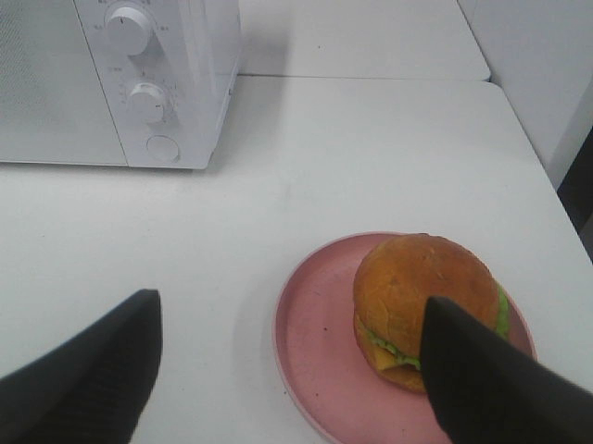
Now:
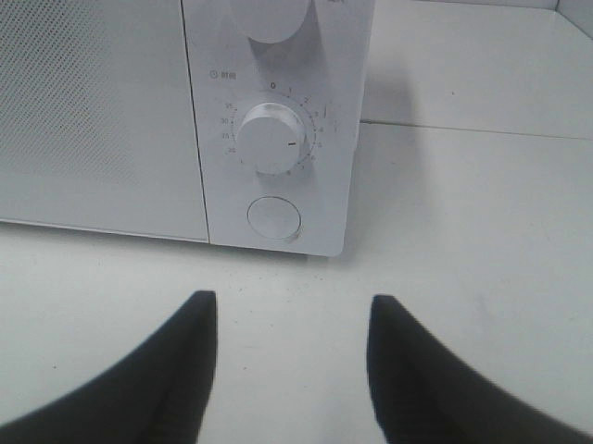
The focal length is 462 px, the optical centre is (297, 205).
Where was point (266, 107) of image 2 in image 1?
[141, 86]
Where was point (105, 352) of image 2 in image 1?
[71, 228]
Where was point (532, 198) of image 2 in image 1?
[345, 124]
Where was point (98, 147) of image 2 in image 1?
[51, 112]
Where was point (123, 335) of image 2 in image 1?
[81, 219]
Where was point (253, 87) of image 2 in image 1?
[132, 75]
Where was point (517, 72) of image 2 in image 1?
[374, 24]
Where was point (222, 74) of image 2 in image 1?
[114, 69]
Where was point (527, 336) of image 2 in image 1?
[309, 204]
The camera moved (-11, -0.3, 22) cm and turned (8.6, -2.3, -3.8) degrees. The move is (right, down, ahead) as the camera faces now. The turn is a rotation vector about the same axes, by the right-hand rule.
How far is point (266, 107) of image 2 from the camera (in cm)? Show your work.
In image 1: (141, 86)
Lens distortion: small
Corrected for the turn = (141, 86) rotated by (-8.6, 2.3, 3.8) degrees = (171, 150)
Disparity in x = 171 − 266 = -95 px
Pixels from centre = 171 − 297 = -126 px
Depth = (focal length × move right − pixels from centre × move ahead) / disparity = (462 × (-11) − (-126) × 22) / (-95) = (-5082 − (-2772)) / (-95) = -2310 / (-95) = 24.3 cm
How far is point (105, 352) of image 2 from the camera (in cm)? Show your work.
In image 1: (71, 228)
Lens distortion: small
Corrected for the turn = (71, 228) rotated by (-8.6, 2.3, 3.8) degrees = (87, 283)
Disparity in y = 283 − 352 = -69 px
Pixels from centre = 283 − 205 = 78 px
Depth = (focal length × move down − pixels from centre × move ahead) / disparity = (462 × (-0.3) − 78 × 22) / (-69) = (-138.6 − 1716) / (-69) = -1854.6 / (-69) = 26.9 cm
